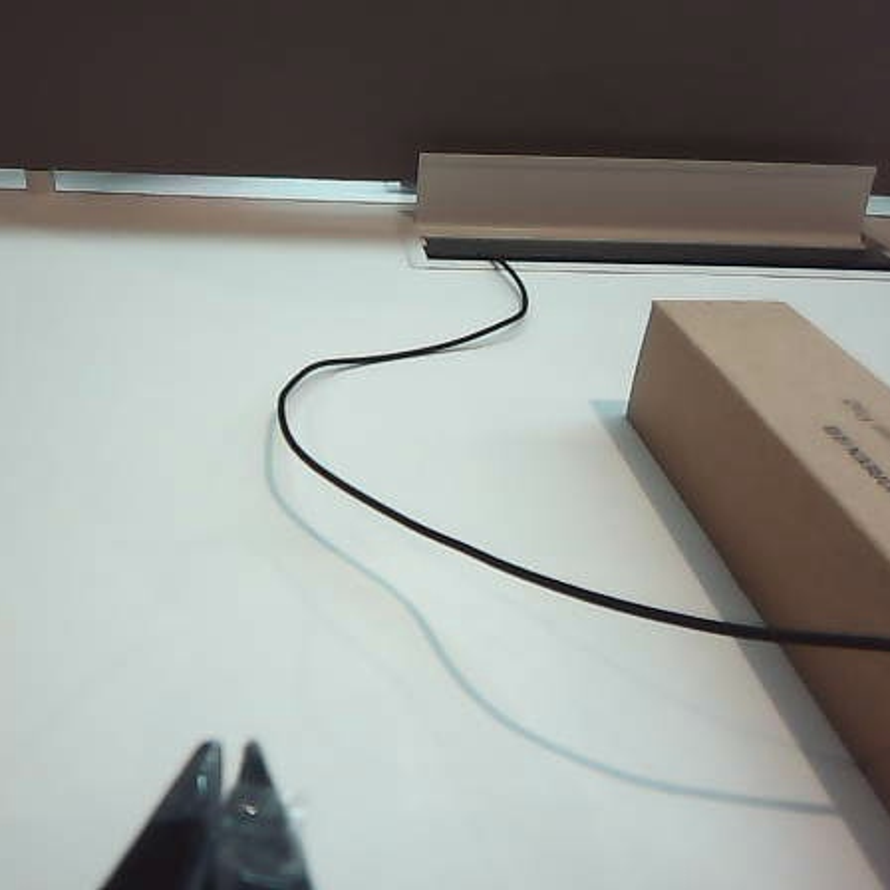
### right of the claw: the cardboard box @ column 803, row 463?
yes

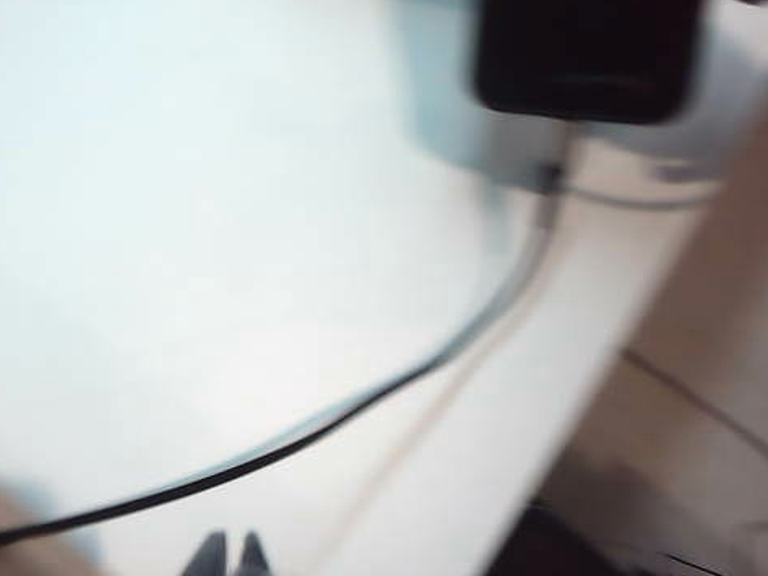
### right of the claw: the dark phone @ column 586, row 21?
yes

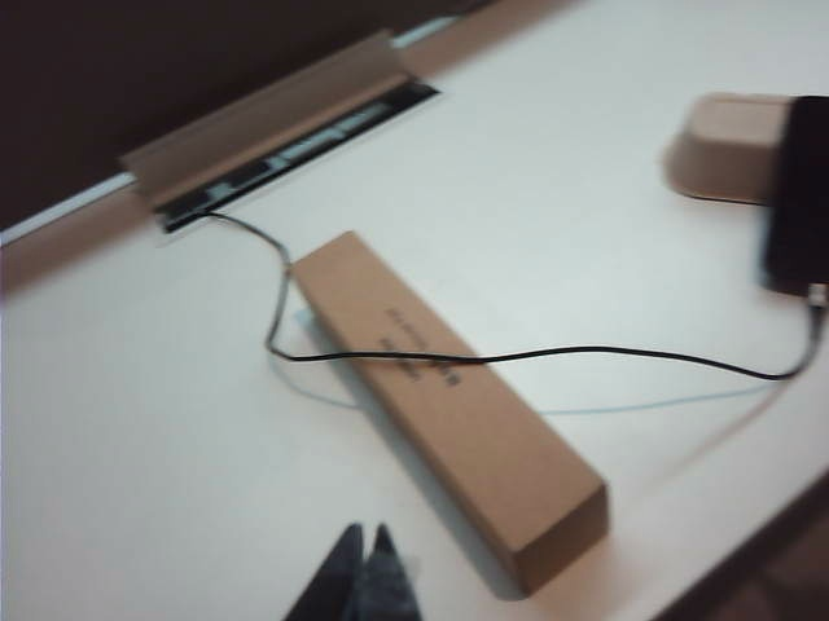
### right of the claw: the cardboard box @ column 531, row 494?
yes

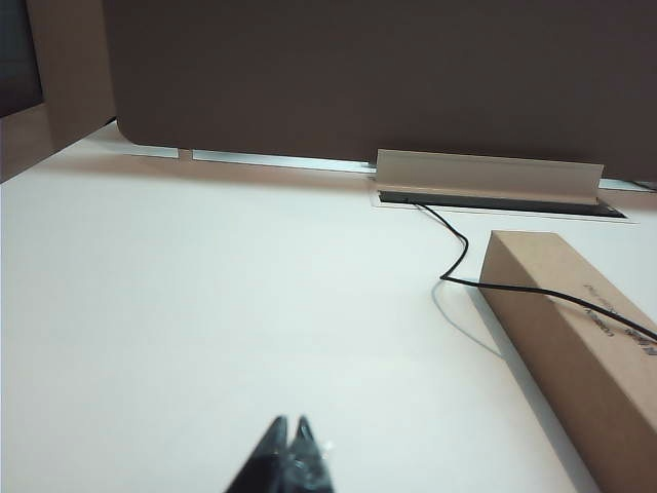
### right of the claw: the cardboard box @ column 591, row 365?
yes

